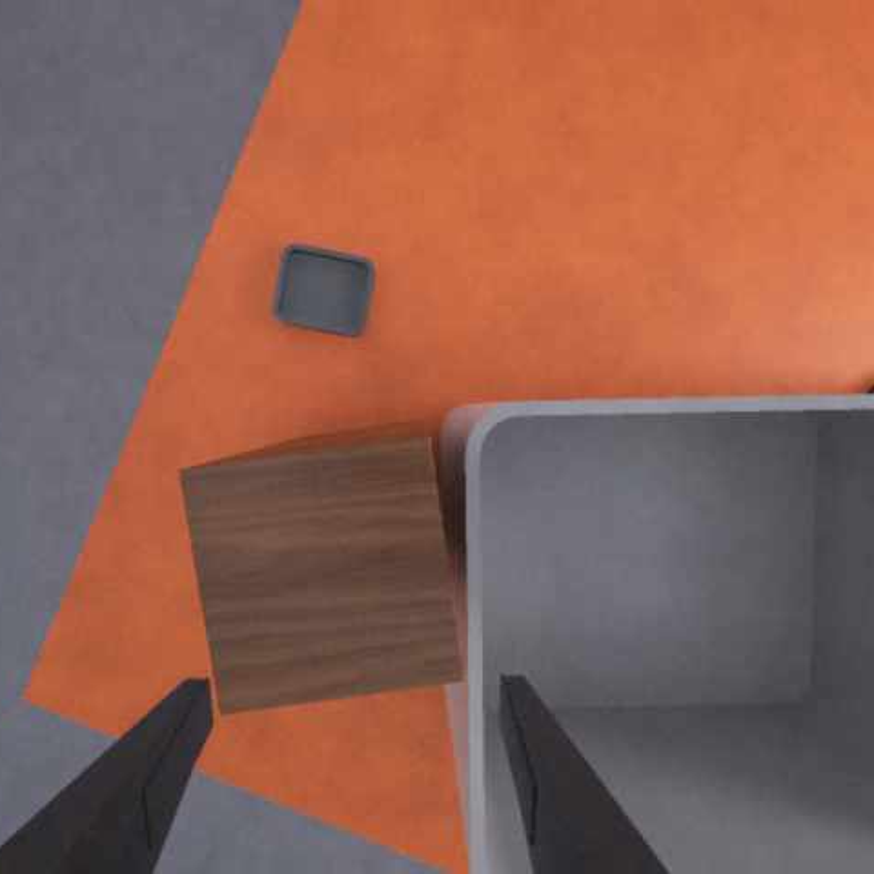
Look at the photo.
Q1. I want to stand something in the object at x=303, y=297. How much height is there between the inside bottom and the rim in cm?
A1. 1 cm

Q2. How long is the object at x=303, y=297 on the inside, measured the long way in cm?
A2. 7 cm

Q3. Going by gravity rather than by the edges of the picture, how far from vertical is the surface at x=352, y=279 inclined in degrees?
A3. 90 deg

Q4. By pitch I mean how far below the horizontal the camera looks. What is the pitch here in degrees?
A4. 85 deg

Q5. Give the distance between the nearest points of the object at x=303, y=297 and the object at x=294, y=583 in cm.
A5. 8 cm

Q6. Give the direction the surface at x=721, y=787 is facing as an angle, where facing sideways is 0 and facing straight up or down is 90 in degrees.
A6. 0 deg

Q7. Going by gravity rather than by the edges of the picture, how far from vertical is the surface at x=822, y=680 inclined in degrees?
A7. 0 deg

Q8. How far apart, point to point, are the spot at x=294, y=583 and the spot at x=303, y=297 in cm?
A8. 29 cm

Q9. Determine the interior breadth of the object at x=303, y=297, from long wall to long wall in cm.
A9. 6 cm

